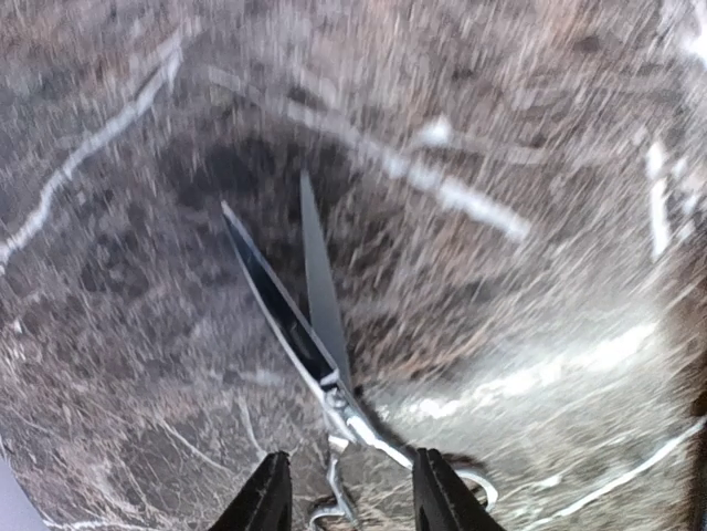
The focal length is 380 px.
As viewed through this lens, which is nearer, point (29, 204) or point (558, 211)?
point (558, 211)

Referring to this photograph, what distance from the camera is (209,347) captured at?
131 mm

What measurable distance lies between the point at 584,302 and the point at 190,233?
0.446ft

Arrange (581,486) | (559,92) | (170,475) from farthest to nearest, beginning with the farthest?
(170,475) → (581,486) → (559,92)

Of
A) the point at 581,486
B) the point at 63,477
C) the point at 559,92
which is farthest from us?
the point at 63,477

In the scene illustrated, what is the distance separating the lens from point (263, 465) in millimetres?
82

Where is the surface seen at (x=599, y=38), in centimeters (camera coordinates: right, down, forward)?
(8.5, -7.6, 9.0)

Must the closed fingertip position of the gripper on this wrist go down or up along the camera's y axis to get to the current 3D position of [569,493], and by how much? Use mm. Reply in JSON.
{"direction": "down", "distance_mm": 42}

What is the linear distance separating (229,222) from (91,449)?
6.12 inches

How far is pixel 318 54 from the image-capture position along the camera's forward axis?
10.7 centimetres

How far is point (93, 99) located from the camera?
4.77 inches

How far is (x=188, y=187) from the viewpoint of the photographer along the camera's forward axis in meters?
0.121

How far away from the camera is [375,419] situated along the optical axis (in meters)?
0.126

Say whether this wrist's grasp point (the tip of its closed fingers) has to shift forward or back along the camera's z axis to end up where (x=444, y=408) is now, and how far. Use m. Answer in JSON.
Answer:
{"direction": "forward", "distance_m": 0.029}

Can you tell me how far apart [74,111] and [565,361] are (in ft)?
0.704

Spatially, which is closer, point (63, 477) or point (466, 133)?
point (466, 133)

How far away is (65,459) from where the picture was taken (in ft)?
0.544

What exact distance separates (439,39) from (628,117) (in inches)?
2.68

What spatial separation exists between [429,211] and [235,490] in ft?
0.462

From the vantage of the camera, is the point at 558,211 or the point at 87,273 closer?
the point at 558,211

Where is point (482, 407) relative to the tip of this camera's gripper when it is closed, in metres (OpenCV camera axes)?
(0.045, -0.005, 0.027)

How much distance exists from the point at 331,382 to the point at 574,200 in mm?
100

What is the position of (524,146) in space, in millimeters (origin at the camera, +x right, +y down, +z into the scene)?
(55, -37, 103)

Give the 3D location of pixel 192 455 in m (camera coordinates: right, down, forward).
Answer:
(-0.066, 0.083, 0.144)

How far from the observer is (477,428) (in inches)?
4.77

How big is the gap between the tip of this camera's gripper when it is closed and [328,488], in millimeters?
56

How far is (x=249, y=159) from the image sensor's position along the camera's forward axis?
11.6cm
